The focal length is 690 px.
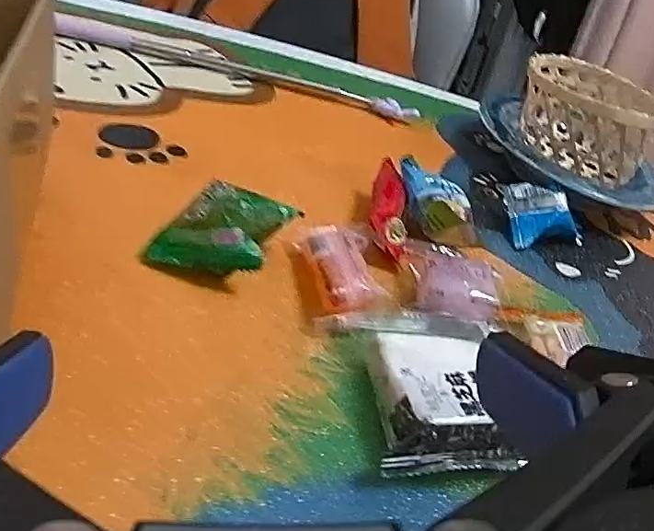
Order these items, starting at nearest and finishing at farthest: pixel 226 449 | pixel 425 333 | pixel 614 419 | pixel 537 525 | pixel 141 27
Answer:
pixel 537 525, pixel 614 419, pixel 226 449, pixel 425 333, pixel 141 27

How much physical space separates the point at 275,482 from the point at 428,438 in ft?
0.181

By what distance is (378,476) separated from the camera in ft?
0.809

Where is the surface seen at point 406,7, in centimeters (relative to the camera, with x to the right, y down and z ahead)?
(10.1, -31.1, 79.4)

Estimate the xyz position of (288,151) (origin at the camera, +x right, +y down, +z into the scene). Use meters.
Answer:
(-0.024, -0.071, 0.424)

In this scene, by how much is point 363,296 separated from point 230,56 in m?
0.306

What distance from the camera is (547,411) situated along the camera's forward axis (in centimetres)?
10.7

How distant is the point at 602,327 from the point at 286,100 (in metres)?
0.269

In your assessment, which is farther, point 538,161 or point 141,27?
point 141,27

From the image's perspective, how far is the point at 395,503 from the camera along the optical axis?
0.237 meters

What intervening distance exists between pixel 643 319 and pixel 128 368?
0.299m

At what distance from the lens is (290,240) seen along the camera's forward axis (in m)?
0.350

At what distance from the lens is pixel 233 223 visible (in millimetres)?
295

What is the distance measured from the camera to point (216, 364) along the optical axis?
0.877 feet

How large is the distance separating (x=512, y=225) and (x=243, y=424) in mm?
231

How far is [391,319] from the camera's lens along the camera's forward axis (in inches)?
11.35

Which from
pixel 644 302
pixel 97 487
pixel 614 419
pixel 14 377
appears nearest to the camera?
pixel 614 419

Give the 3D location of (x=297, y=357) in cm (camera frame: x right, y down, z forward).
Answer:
(-1.2, 3.8, 28.5)

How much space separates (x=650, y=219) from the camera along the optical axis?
50.8 cm

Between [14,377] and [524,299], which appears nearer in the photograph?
[14,377]

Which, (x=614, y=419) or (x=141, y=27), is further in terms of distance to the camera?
(x=141, y=27)

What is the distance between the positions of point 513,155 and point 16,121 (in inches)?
14.55

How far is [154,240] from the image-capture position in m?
0.302
